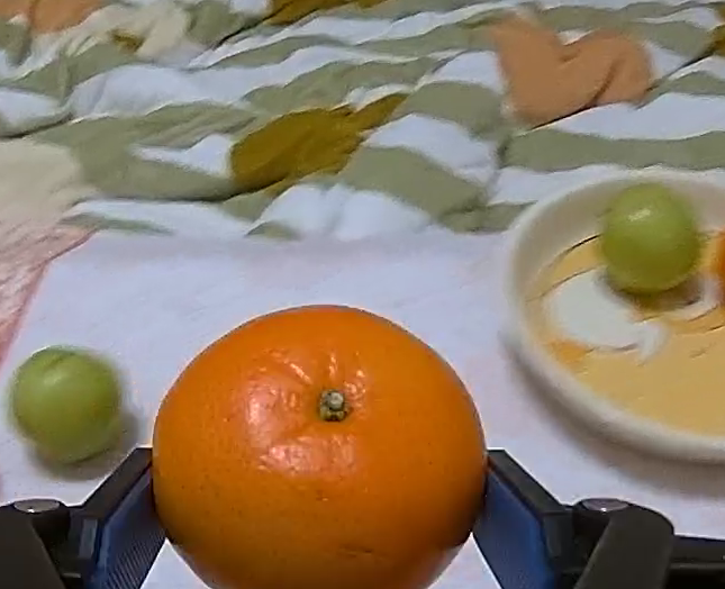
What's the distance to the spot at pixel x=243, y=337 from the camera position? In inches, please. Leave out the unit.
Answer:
5.1
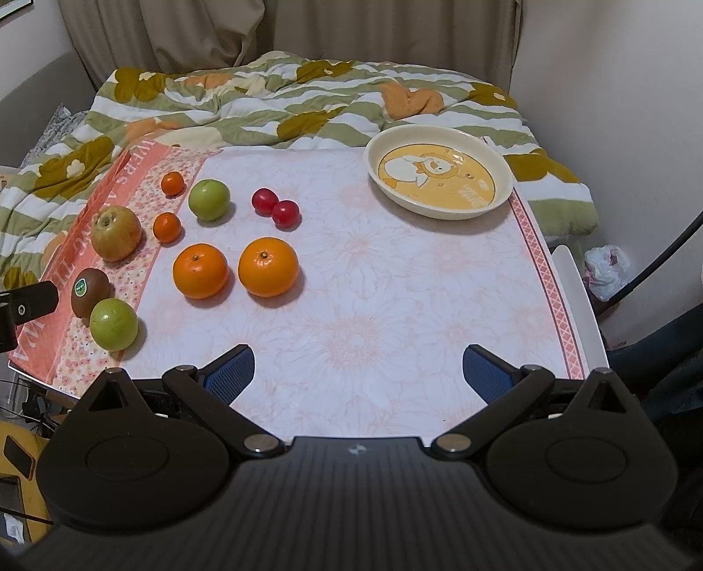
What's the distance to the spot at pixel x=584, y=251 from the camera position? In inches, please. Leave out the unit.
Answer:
32.5
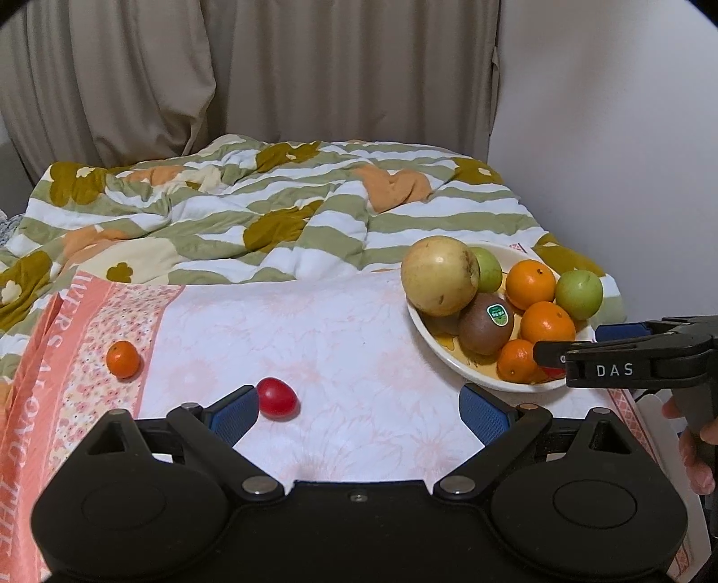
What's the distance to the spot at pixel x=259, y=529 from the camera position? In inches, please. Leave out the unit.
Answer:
1.9
